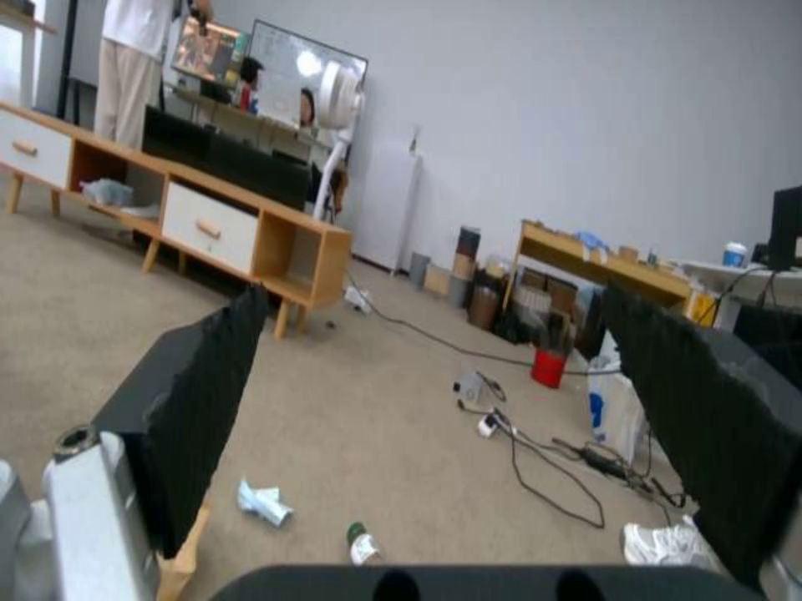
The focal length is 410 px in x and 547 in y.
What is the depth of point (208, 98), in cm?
317.6
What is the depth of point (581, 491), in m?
1.431
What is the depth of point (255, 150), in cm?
204.6
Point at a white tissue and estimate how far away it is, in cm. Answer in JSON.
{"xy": [263, 502], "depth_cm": 82.3}
